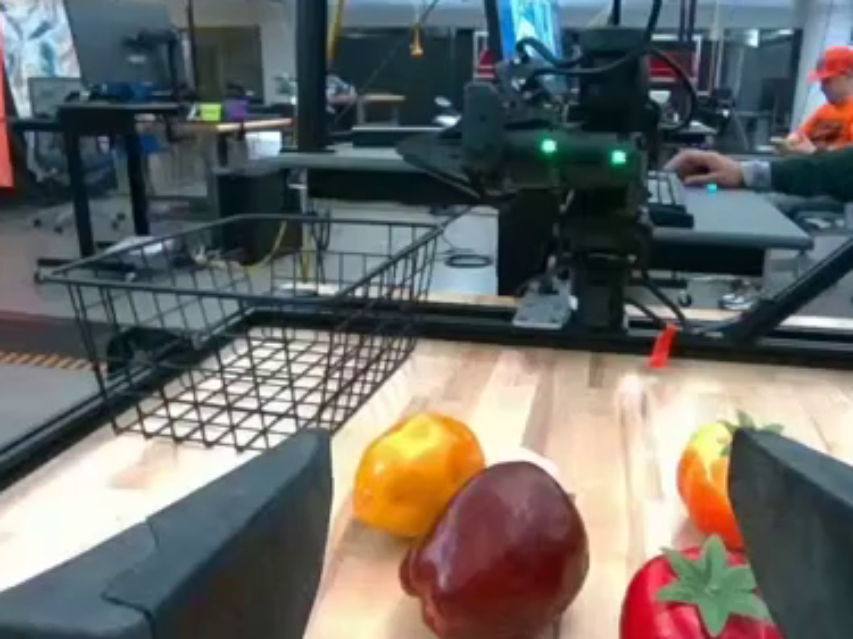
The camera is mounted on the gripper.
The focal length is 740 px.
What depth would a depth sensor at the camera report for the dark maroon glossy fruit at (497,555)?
0.322 meters
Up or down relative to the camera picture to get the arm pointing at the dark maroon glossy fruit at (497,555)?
down
